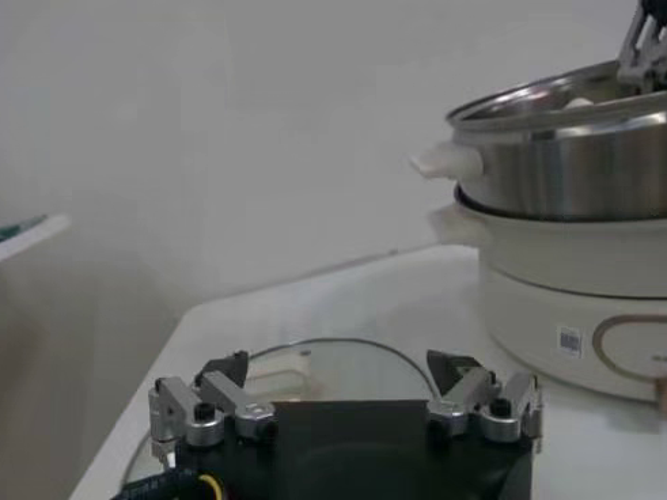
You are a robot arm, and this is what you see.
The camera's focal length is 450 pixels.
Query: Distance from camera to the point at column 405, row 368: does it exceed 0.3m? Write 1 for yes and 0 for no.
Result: 1
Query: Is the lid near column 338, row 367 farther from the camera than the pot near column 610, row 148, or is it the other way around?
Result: lid
